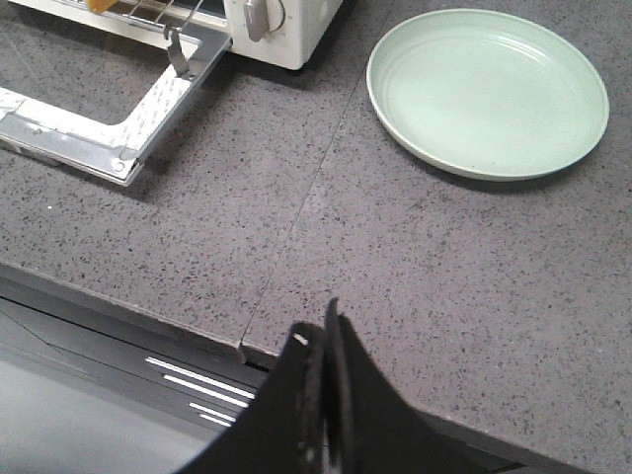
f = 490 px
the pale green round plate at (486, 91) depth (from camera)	43.4 cm
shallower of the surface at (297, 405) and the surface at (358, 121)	The surface at (297, 405)
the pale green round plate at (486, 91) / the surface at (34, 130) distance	36.9 cm
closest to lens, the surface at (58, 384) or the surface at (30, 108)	The surface at (30, 108)
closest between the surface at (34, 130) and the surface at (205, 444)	The surface at (34, 130)
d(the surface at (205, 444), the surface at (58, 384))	36.1 cm
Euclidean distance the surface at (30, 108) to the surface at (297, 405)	38.3 cm
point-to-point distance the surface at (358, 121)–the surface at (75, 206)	23.5 cm
